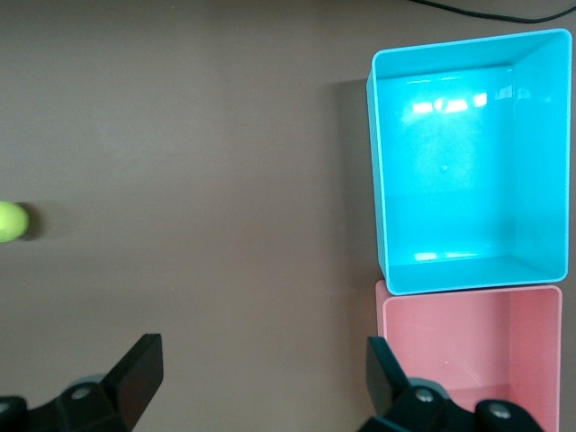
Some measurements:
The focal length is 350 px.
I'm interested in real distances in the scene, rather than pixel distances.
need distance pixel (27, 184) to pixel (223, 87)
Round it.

Approx. 37 centimetres.

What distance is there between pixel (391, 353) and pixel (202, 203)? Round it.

Approx. 48 centimetres.

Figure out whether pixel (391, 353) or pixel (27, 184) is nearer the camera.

Pixel (391, 353).

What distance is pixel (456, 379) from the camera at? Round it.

Approx. 59 centimetres.

